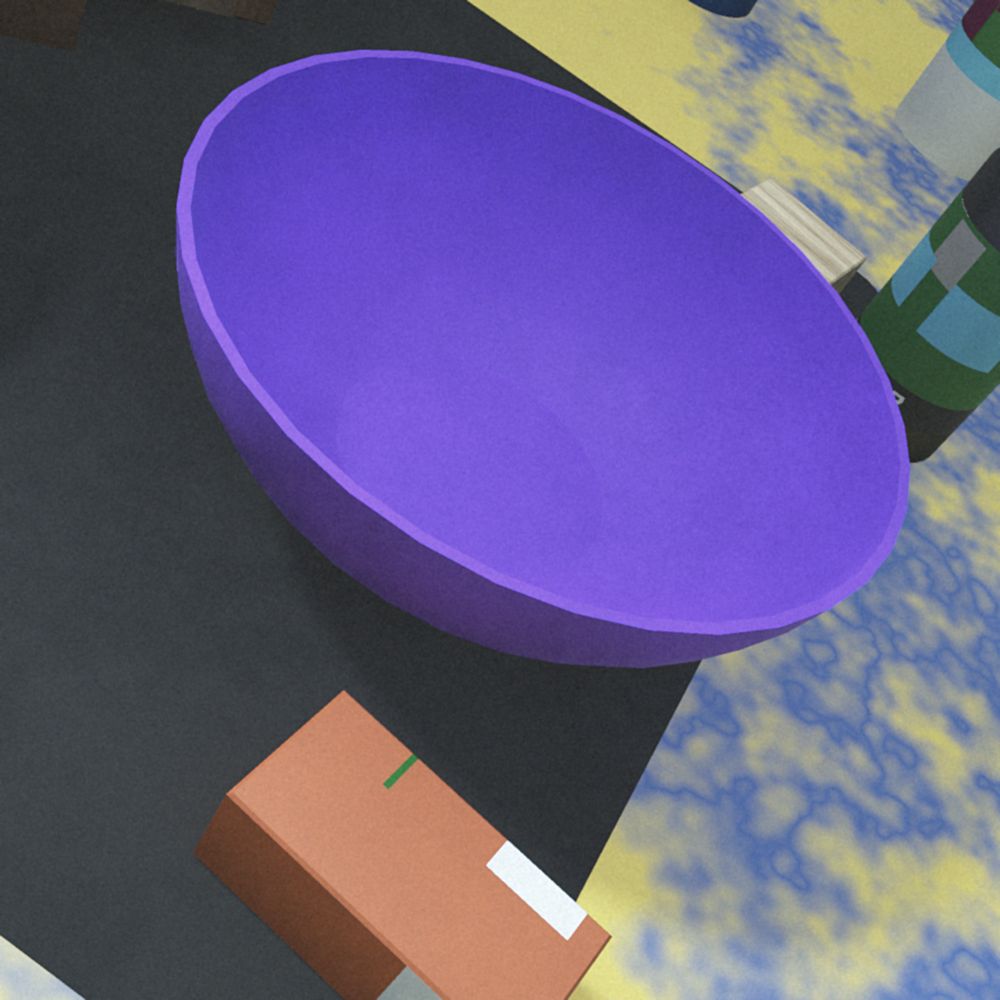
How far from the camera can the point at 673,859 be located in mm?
339

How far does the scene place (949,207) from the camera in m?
0.451

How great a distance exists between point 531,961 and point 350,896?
1.51 inches

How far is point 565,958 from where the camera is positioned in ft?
0.912

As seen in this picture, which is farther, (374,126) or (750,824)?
(374,126)

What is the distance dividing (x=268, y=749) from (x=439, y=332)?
0.506 ft

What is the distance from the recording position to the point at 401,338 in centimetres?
41.1

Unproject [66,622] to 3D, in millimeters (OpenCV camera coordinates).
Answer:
(-96, 27, 311)

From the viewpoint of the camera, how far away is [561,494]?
39.9cm

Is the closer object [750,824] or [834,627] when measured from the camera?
[750,824]

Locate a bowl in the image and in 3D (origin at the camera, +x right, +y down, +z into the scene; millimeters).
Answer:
[530, 364], at (9, -41, 428)

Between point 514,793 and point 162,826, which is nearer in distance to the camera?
point 162,826

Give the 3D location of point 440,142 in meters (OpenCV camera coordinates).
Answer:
(-0.018, -0.105, 0.413)

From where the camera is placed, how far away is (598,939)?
284 millimetres

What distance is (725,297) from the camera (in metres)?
0.425

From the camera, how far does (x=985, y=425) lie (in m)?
0.528

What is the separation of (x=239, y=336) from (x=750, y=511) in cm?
14.9
